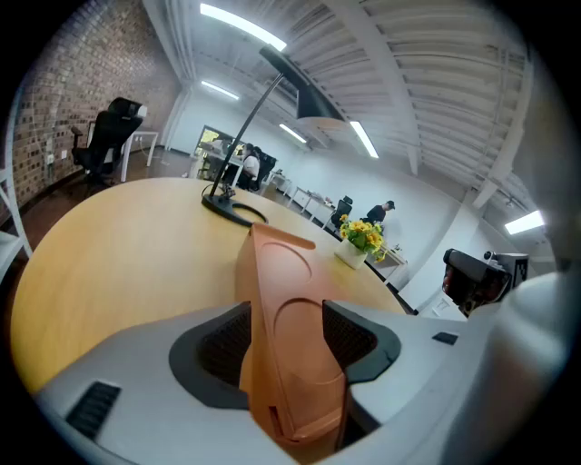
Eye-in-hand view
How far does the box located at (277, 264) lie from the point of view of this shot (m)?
0.177 metres.
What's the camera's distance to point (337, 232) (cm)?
371.7 centimetres.
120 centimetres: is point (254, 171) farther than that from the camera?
Yep.
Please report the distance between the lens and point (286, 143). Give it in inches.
185.2 inches.
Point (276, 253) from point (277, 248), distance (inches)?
0.6 inches.
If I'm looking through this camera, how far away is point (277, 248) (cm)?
21.2 centimetres.
